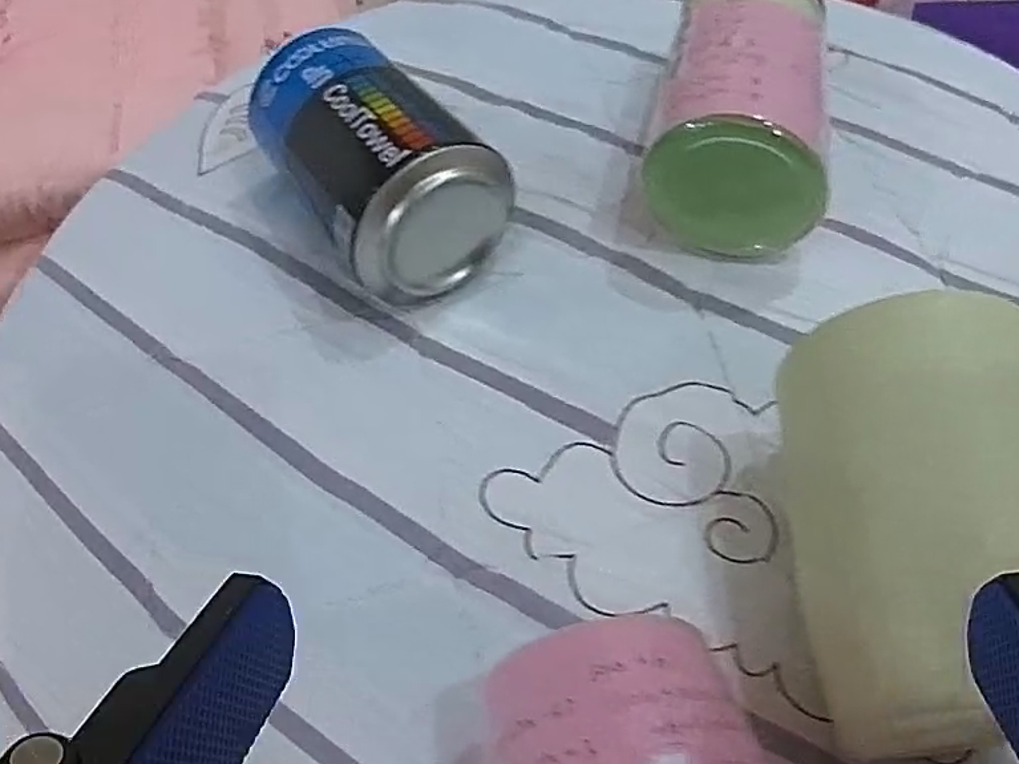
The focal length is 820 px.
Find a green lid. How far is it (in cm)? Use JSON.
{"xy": [736, 189], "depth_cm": 27.9}
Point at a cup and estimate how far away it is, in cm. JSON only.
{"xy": [924, 509], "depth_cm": 17.0}
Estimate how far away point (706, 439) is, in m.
0.255
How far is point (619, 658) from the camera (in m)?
0.159
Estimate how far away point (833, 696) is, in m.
0.174
